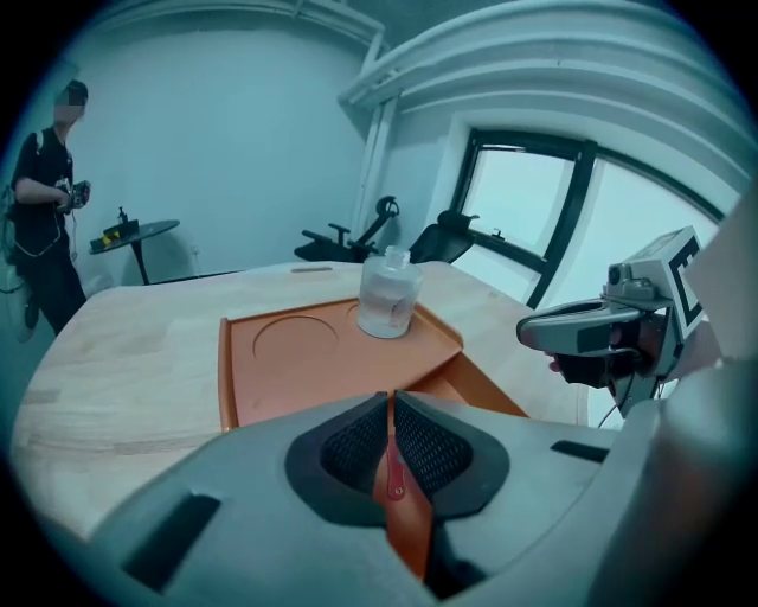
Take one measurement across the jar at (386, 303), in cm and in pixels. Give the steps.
Physical span ≈ 9.7 cm
Endpoints: (381, 338), (396, 247)
Apparent span = sqrt((396 - 381)^2 + (338 - 247)^2) = 92 px
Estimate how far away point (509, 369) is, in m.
0.302
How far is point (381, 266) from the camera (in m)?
0.175
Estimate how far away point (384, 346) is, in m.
0.185
